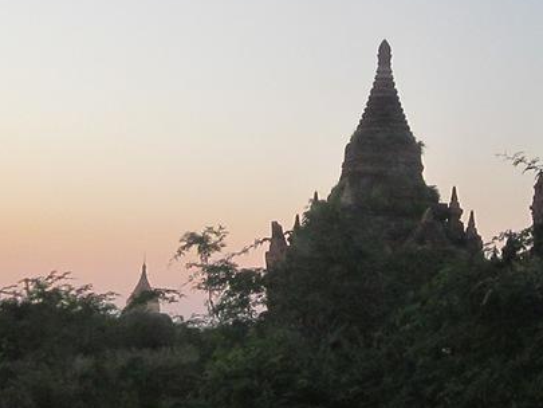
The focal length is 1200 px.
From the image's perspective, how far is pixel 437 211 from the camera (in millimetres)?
39833

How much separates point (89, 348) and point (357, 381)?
10343 mm

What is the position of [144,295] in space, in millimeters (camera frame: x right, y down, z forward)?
(-3320, 2395, 31391)

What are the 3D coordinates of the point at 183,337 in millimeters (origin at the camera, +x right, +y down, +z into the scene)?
(-1899, 2866, 25842)

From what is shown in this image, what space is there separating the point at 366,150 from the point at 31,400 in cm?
2446

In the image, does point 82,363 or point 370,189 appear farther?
point 370,189

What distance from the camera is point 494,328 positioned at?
504 inches

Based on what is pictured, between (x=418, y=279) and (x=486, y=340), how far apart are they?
10.2m

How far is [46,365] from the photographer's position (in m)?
21.6

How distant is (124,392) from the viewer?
794 inches

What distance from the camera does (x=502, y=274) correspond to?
515 inches

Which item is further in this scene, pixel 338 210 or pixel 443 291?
pixel 338 210

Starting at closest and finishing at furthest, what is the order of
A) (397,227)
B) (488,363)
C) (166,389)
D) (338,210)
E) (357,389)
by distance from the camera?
(488,363)
(357,389)
(166,389)
(338,210)
(397,227)

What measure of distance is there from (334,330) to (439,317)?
24.9ft

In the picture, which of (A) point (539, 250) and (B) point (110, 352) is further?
(B) point (110, 352)

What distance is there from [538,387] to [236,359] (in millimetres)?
5642

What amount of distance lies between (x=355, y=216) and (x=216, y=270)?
330 cm

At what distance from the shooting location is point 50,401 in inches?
773

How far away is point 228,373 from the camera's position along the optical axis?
1520 cm

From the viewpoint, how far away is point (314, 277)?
22.4 meters

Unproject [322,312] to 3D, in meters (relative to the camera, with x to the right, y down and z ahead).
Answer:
(0.94, 1.99, 22.03)

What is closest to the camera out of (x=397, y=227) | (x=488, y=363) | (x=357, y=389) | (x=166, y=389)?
(x=488, y=363)

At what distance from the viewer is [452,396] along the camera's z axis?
11.9 meters
